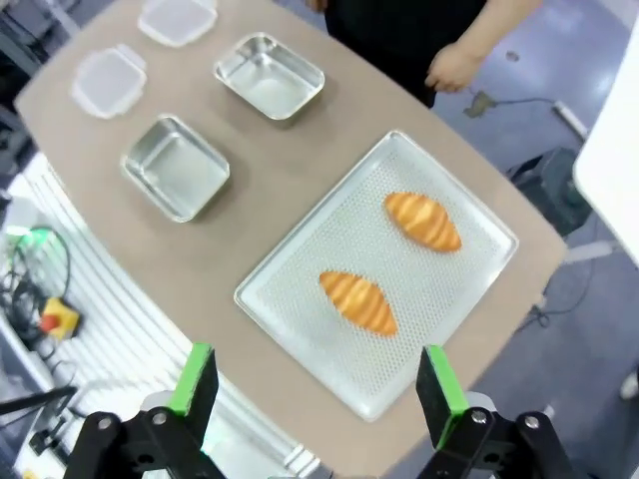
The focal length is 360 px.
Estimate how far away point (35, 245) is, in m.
0.71
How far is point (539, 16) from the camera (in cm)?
172.2
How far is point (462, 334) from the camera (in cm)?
56.4
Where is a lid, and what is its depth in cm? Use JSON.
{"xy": [174, 22], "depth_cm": 65.5}
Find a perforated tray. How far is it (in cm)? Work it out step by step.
Position in the image: (431, 288)
Edge pixels: (312, 210), (449, 336)
Span in the image = sqrt((449 - 312)^2 + (336 - 210)^2) = 186 px
Physical span: about 30.9 cm
Depth = focal length * physical span / span in the image = 360 * 30.9 / 186 = 59.8 cm
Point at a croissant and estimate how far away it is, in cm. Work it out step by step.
Position in the image: (357, 298)
Edge pixels: (320, 275), (397, 325)
Span in the image = sqrt((397 - 320)^2 + (325 - 275)^2) = 92 px
Physical span: about 14.3 cm
Depth = focal length * physical span / span in the image = 360 * 14.3 / 92 = 56.0 cm
